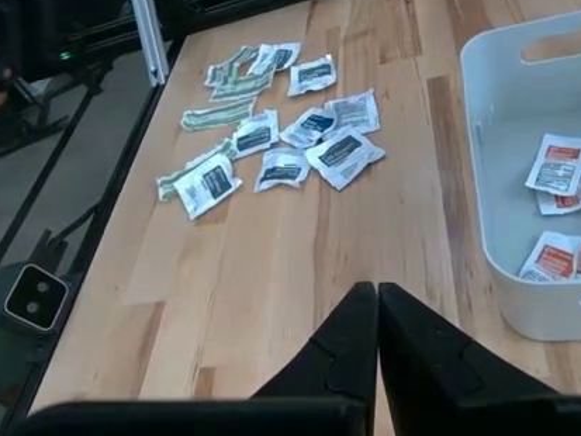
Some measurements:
What's the depth of the point at (41, 124) in this frame?
Roughly 2663 mm.
closer one? the point at (66, 131) / the point at (397, 161)
The point at (397, 161).
More than 110 mm between the camera and the point at (463, 327)? Write 1 for yes and 0 for no.
1
nearer the camera? the point at (426, 106) or the point at (552, 190)
The point at (552, 190).
